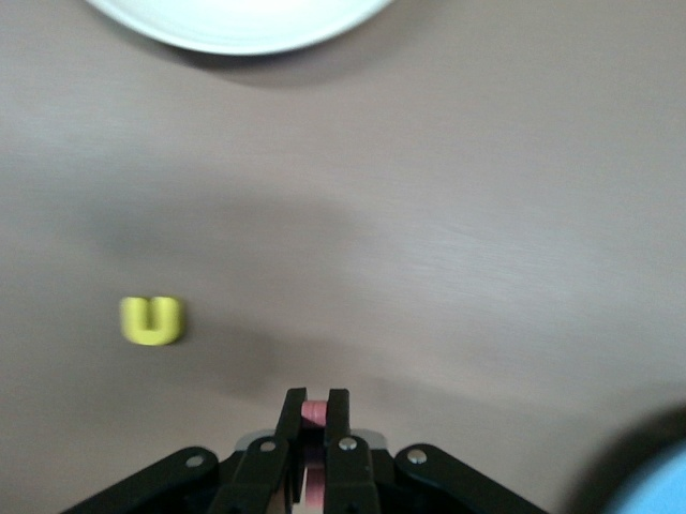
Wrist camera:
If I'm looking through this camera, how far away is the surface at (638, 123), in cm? 21.3 cm
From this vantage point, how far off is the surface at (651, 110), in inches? 8.4 in
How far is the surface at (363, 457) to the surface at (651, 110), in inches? 8.9 in
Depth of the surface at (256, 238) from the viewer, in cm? 21.0 cm
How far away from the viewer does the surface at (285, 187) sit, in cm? 20.9 cm
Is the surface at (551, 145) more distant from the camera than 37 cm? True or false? False
